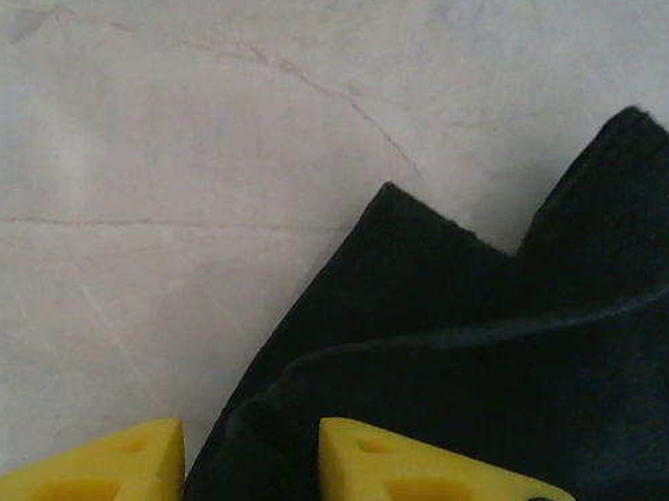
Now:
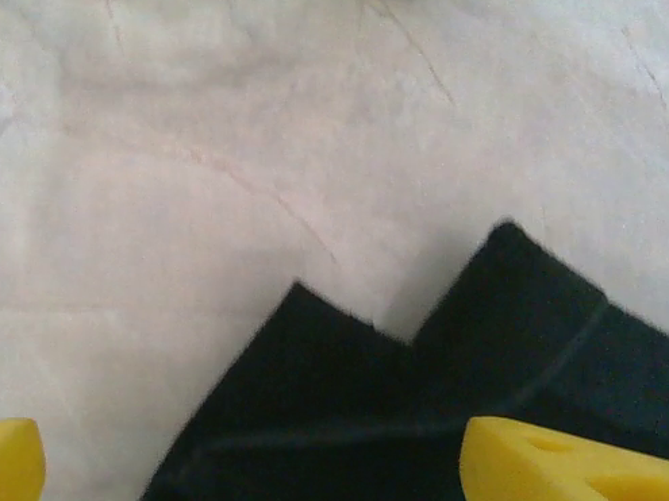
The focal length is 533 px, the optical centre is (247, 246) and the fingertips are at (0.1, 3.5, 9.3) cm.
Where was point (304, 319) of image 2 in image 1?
[400, 223]
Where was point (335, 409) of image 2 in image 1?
[438, 324]
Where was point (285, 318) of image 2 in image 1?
[377, 221]
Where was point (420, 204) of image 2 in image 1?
[506, 113]
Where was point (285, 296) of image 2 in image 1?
[375, 199]
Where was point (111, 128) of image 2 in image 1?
[166, 25]
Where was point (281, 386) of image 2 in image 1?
[375, 299]
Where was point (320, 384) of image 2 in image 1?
[420, 295]
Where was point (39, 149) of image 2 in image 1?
[84, 45]
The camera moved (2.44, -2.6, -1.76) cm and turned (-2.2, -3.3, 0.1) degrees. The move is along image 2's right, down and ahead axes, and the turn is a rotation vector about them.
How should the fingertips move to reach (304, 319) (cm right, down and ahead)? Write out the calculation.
Same point in image 1: (400, 223)
Lens distortion: small
With the camera's turn undone = (400, 223) rotated by (2.2, 3.3, -0.1) degrees = (434, 202)
Parallax in x = 434 − 304 = 130 px
Pixels from centre = 434 − 247 = 187 px
Depth = (focal length × move right − pixels from centre × move ahead) ÷ parallax = (533 × 2.44 − 187 × (-1.76)) ÷ 130 = (1300.52 − (-329.12)) ÷ 130 = 1629.64 ÷ 130 = 12.5 cm
Right of the camera = (x − centre x) × depth ÷ focal length = (304 − 247) × 12.5 ÷ 533 = 1.3 cm
Down from the camera = (y − centre y) × depth ÷ focal length = (319 − 246) × 12.5 ÷ 533 = 1.7 cm
Offset = (right, down, depth) − fingertips = (1.3, 1.7, 12.5) − (0.1, 3.5, 9.3) = (1.2, -1.8, 3.2) cm
Between the fingers? no
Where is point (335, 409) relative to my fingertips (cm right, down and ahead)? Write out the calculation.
Same point in image 1: (438, 324)
Lens distortion: small
With the camera's turn undone = (438, 324) rotated by (2.2, 3.3, -0.1) degrees = (472, 304)
Parallax in x = 472 − 335 = 137 px
Pixels from centre = 472 − 247 = 225 px
Depth = (focal length × move right − pixels from centre × move ahead) ÷ parallax = (533 × 2.44 − 225 × (-1.76)) ÷ 137 = (1300.52 − (-396)) ÷ 137 = 1696.52 ÷ 137 = 12.4 cm
Right of the camera = (x − centre x) × depth ÷ focal length = (335 − 247) × 12.4 ÷ 533 = 2.0 cm
Down from the camera = (y − centre y) × depth ÷ focal length = (409 − 246) × 12.4 ÷ 533 = 3.8 cm
Offset = (right, down, depth) − fingertips = (2.0, 3.8, 12.4) − (0.1, 3.5, 9.3) = (1.9, 0.3, 3.1) cm
Between the fingers? no
